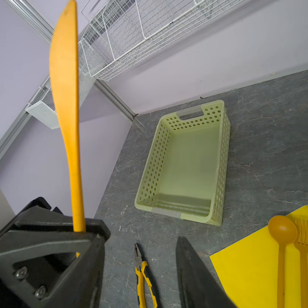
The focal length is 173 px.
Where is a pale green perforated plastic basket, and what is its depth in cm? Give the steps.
Pixel: (222, 159)
Edge pixels: (177, 218), (198, 105)
Apparent size = √((198 - 177)² + (218 - 105)²) = 115 px
True size ≈ 29.6 cm
Depth = focal length × true size / apparent size = 173 × 29.6 / 115 = 44.5 cm
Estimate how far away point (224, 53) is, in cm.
51.0
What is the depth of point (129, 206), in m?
0.60
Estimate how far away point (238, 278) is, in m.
0.32
